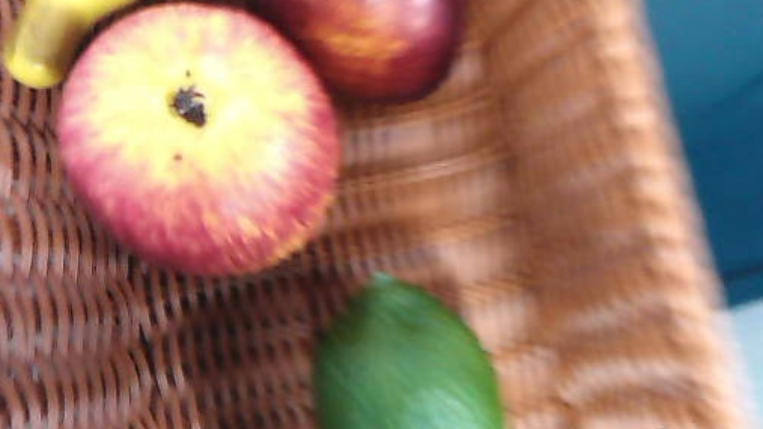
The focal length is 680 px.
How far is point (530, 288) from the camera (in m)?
0.244
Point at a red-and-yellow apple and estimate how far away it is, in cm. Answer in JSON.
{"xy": [199, 128], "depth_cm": 16.6}
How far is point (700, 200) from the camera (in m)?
0.265
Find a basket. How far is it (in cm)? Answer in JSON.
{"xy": [522, 191], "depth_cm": 24.1}
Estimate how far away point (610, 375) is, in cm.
22.1
